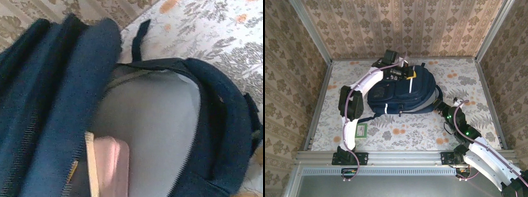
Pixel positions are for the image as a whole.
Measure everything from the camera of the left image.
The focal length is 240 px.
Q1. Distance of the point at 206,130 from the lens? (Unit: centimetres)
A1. The depth is 20.0 centimetres.

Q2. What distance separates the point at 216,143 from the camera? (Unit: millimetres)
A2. Depth: 202 millimetres.

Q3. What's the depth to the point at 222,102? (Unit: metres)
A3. The camera is 0.223 metres from the point at 222,102.

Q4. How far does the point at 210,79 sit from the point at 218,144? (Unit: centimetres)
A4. That's roughly 6.6 centimetres.

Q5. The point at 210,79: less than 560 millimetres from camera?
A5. Yes.

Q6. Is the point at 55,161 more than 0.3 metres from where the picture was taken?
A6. No.

